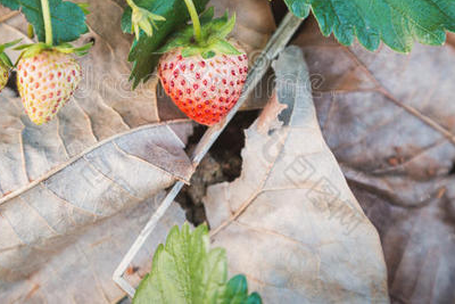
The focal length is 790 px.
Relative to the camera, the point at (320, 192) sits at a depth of 11.6 inches.
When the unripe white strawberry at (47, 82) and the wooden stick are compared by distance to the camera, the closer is the unripe white strawberry.
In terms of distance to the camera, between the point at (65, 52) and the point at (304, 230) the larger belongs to the point at (304, 230).
